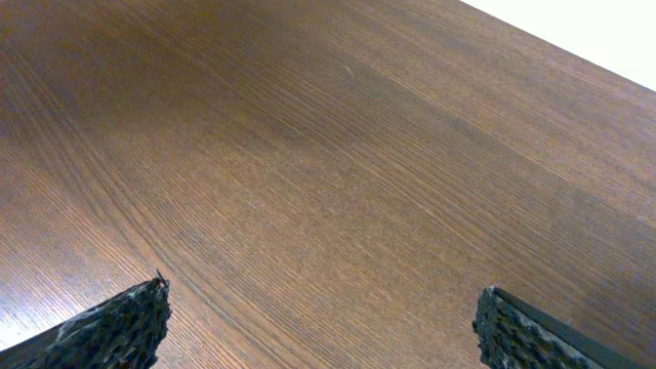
**Need the farther of the point at [115, 52] and the point at [101, 211] from the camera.**
the point at [115, 52]

**Would you say the point at [54, 272] sits under 40 cm away from the camera?**
yep

**What depth would a depth sensor at the camera report for the point at [93, 120] (cm)?**
32.9 cm

